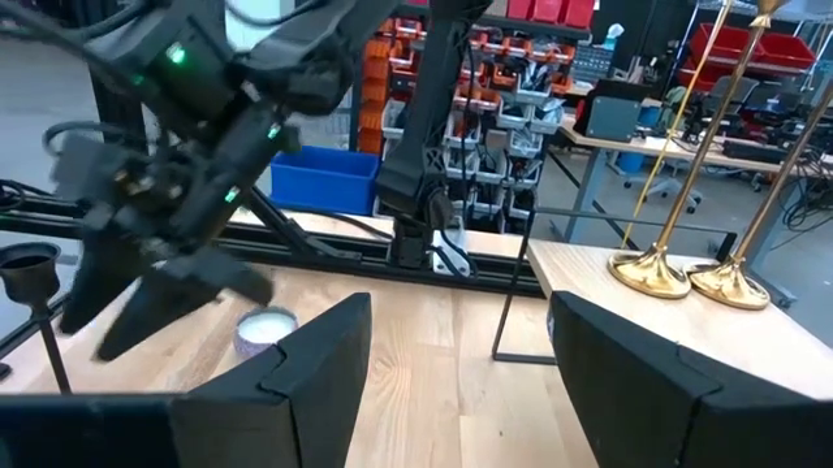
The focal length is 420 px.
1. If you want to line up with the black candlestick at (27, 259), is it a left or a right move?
left
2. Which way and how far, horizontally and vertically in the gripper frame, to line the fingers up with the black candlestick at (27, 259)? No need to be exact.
left 24 cm, down 4 cm
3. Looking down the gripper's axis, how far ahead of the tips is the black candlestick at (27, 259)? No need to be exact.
13 cm
